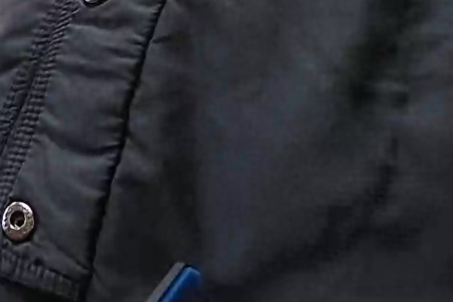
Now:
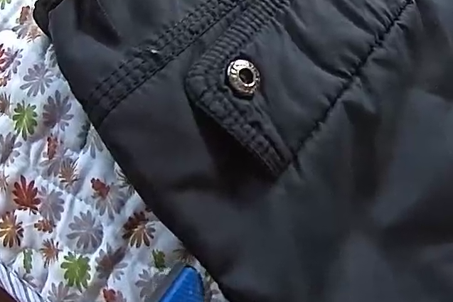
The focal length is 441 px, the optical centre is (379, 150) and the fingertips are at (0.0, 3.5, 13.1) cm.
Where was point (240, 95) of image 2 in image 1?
[18, 241]
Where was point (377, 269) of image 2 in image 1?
out of view
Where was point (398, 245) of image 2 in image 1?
out of view
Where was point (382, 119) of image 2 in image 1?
[173, 167]
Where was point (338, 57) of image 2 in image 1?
[96, 132]
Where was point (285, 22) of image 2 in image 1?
[45, 131]
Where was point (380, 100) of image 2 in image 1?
[155, 150]
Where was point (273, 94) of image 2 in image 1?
[47, 218]
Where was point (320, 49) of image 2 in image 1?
[78, 136]
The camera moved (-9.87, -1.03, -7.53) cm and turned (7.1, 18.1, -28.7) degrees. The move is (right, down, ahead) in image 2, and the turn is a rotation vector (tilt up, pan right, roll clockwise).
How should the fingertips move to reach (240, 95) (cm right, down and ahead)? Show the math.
Match in image 1: (18, 241)
Lens distortion: too large to triangulate
Depth ≈ 13.6 cm
Right of the camera ≈ -4.5 cm
Down from the camera ≈ -1.8 cm
Offset = (right, down, depth) - fingertips = (-4.5, -1.8, 13.6) - (0.0, 3.5, 13.1) = (-4.5, -5.3, 0.5) cm
If I closed now, would that point be between the fingertips? no
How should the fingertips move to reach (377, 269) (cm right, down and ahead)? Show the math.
Match in image 1: out of view, so can't triangulate
Depth ≈ 15.9 cm
Right of the camera = (x - centre x) * depth / focal length = (377 - 379) * 15.9 / 441 = -0.1 cm
Down from the camera = (y - centre y) * depth / focal length = (269 - 150) * 15.9 / 441 = 4.3 cm
Offset = (right, down, depth) - fingertips = (-0.1, 4.3, 15.9) - (0.0, 3.5, 13.1) = (-0.1, 0.8, 2.8) cm
If I closed now, would that point be between the fingertips? no
